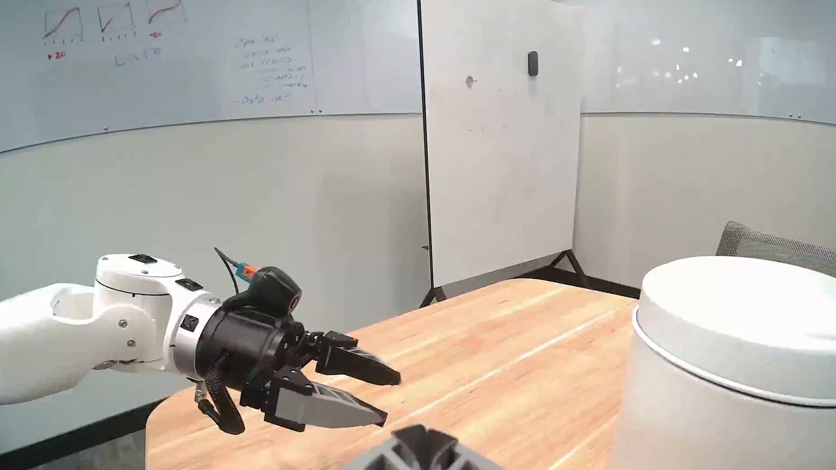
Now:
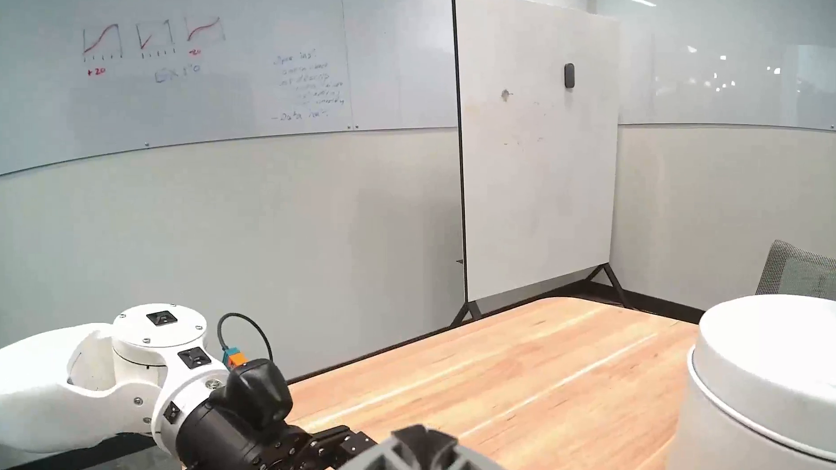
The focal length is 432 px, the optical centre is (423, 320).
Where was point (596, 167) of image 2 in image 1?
[559, 155]
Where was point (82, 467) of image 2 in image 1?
[46, 461]
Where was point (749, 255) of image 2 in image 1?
[706, 240]
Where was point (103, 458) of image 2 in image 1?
[66, 451]
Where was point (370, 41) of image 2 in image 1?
[334, 25]
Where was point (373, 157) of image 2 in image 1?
[337, 141]
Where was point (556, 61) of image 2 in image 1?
[520, 48]
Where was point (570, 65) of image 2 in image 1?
[533, 53]
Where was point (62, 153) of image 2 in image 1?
[21, 138]
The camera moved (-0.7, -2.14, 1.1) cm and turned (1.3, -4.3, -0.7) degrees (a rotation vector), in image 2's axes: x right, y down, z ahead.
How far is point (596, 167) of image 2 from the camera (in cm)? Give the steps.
Match in image 1: (559, 155)
Lens distortion: small
Corrected for the turn = (559, 155) rotated by (-1.3, 4.3, 0.7) degrees = (596, 164)
Parallax in y = 164 - 167 = -3 px, too small to triangulate
Depth ~ 254.9 cm
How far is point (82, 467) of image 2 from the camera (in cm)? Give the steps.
Match in image 1: (46, 461)
Lens distortion: too large to triangulate
Depth ~ 170.0 cm
